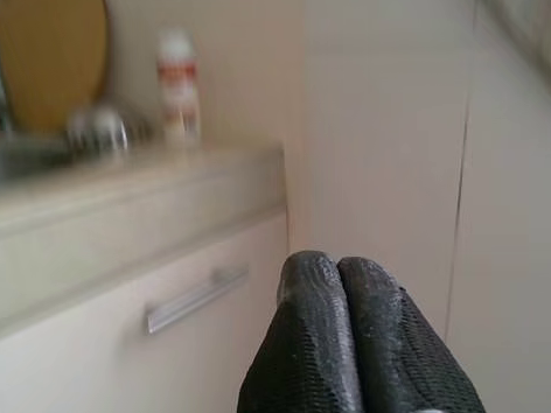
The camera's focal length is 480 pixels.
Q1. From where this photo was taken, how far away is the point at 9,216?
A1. 0.365 meters.

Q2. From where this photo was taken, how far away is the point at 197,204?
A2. 0.516 meters.

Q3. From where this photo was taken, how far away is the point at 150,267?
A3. 0.474 meters.

